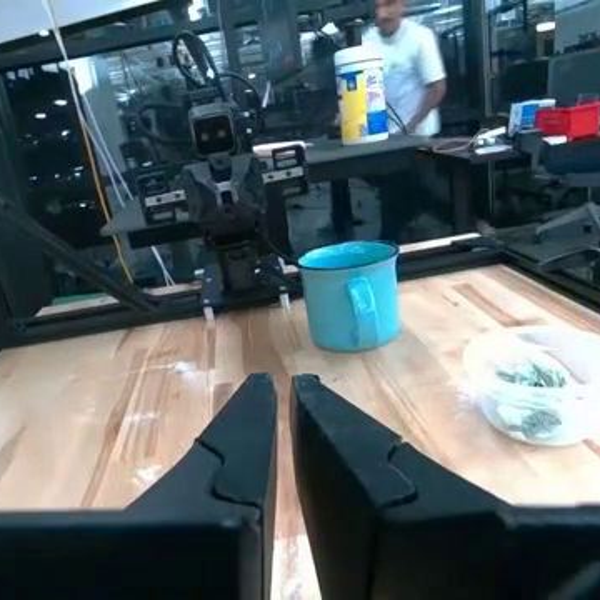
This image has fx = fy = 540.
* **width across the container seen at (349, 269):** 9.6 cm.
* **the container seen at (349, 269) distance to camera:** 53.8 cm.
